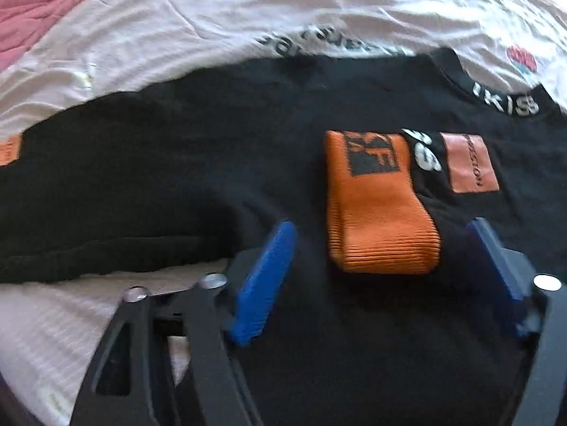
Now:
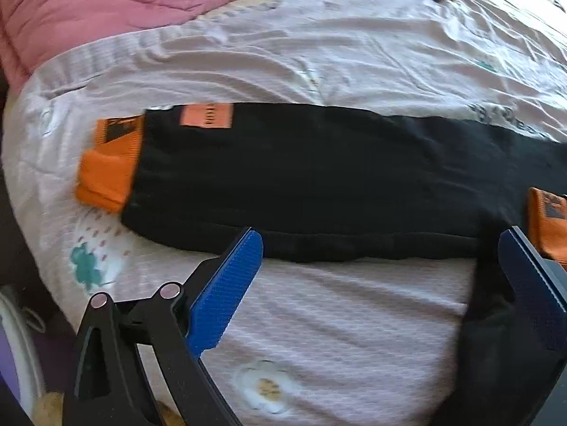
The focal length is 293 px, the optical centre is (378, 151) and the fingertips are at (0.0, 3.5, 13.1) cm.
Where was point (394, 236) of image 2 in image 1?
[100, 247]
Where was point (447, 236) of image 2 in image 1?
[157, 240]
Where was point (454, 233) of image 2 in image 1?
[166, 233]
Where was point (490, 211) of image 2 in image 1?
[221, 188]
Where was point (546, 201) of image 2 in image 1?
[353, 150]
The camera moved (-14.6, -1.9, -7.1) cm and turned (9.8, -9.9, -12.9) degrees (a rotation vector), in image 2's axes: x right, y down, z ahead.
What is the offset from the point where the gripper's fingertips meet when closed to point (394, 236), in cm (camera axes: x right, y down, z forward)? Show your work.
Match in image 1: (100, 247)
Lens distortion: too large to triangulate
Estimated depth ~ 17.9 cm
Right of the camera ~ 1.0 cm
Down from the camera ~ 5.4 cm
Offset = (right, down, depth) - fingertips = (1.0, 5.4, 17.9) - (0.0, 3.5, 13.1) = (1.0, 1.9, 4.8) cm
Between the fingers? no
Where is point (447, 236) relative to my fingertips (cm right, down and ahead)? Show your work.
Match in image 1: (157, 240)
Lens distortion: too large to triangulate
Estimated depth ~ 18.8 cm
Right of the camera ~ 4.7 cm
Down from the camera ~ 5.8 cm
Offset = (right, down, depth) - fingertips = (4.7, 5.8, 18.8) - (0.0, 3.5, 13.1) = (4.7, 2.3, 5.7) cm
Between the fingers? no
